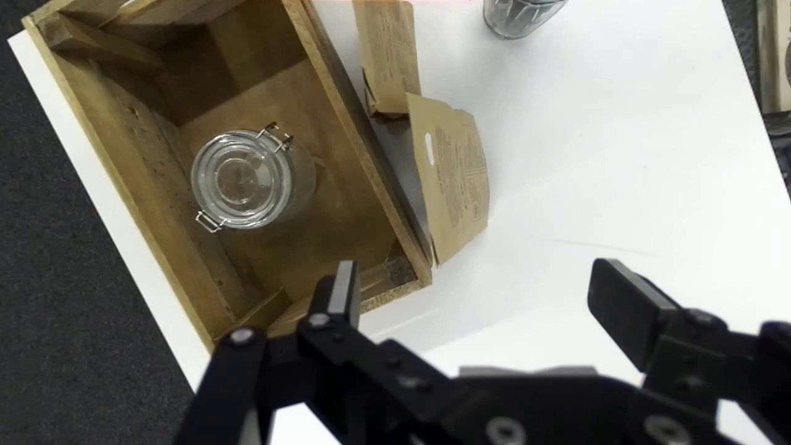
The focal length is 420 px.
<question>Scanning the photo from its left edge to its right, does the centre come before or after the box located at column 177, row 70?</question>
<answer>After.</answer>
<question>Assuming grippers parked at each side edge of the image and the closer one picks things up, will the right gripper pick up the jar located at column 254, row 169?</question>
<answer>No.</answer>
<question>Tapping the jar on its right edge sends it which way, toward the centre or away from the centre of the image?</question>
<answer>Away from the centre.</answer>
<question>To push the box located at column 177, row 70 aside, should the gripper travel along the left or right part of the frame?</question>
<answer>Left.</answer>
